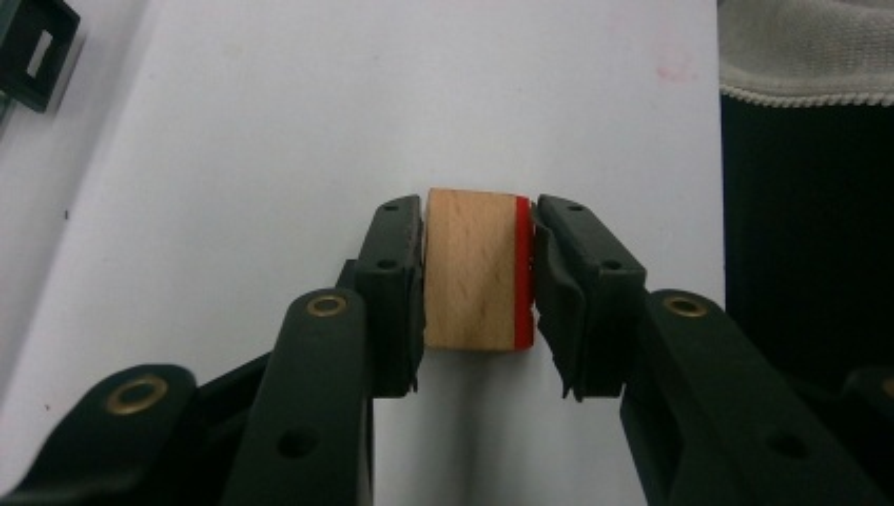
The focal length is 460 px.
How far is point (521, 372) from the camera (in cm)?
11.4
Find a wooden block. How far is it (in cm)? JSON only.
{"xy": [479, 230], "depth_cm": 9.6}
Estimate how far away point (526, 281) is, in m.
0.09
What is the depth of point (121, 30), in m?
0.12
